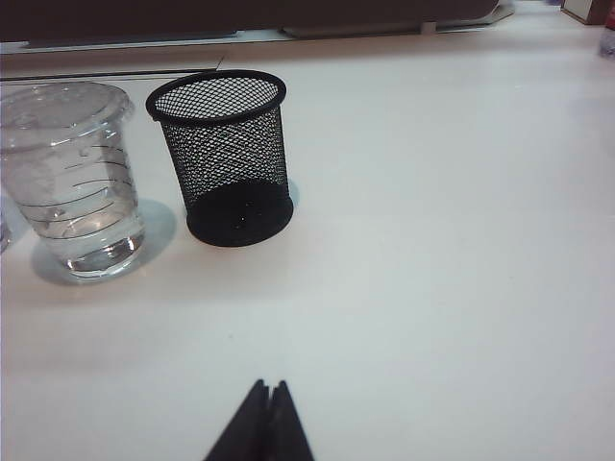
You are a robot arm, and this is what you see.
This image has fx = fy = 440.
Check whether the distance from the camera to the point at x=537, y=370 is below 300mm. yep
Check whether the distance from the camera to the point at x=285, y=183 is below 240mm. nope
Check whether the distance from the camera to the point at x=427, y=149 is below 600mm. yep
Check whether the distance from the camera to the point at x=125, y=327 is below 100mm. nope
